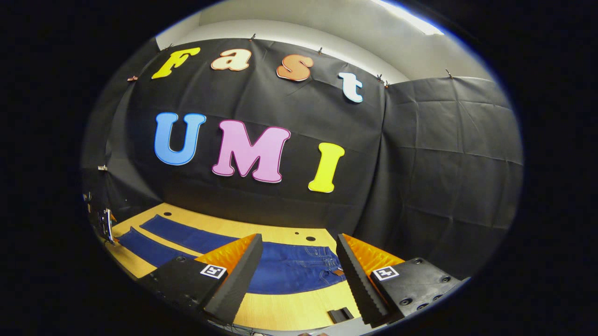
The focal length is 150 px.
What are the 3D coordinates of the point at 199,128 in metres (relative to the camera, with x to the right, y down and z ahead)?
(-0.480, -0.238, 0.572)

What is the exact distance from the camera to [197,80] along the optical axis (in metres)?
0.49

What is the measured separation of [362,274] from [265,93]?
77.1 centimetres

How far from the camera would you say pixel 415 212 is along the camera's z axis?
0.65 meters

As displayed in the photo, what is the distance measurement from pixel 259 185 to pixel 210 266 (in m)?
0.66

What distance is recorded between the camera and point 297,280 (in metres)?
0.37

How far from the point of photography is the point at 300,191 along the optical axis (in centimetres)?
76.1

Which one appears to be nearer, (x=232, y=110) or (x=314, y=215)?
(x=232, y=110)

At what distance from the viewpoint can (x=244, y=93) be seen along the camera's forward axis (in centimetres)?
58.9

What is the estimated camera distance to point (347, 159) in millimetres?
796

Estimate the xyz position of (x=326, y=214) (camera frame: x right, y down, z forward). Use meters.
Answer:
(0.161, 0.291, 0.843)

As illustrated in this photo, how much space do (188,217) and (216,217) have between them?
6.77 inches

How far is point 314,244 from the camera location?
676mm

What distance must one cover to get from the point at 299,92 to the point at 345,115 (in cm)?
28.8

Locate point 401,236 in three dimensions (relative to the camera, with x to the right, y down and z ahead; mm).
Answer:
(626, 454, 678)

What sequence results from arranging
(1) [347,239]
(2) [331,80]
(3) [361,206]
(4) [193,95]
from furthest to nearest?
(3) [361,206], (2) [331,80], (4) [193,95], (1) [347,239]

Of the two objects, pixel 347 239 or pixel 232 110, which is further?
pixel 232 110

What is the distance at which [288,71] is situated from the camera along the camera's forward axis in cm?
61.8

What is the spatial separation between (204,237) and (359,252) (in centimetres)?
66.3

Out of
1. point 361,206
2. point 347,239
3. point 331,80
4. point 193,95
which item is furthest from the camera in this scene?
point 361,206

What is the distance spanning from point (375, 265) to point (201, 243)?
0.64 m

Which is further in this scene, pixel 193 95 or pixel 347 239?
pixel 193 95

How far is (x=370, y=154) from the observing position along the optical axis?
840 millimetres
